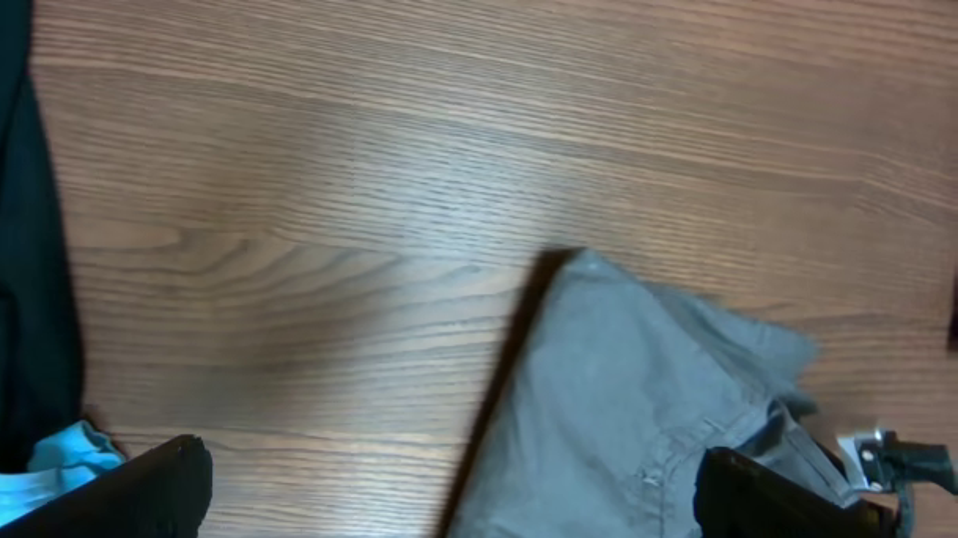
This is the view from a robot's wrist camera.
* **forward reach from the fingertips to the black cloth located at (16, 337):** 16.1 cm
* **forward reach from the fingertips to the grey cloth located at (655, 376):** 23.1 cm
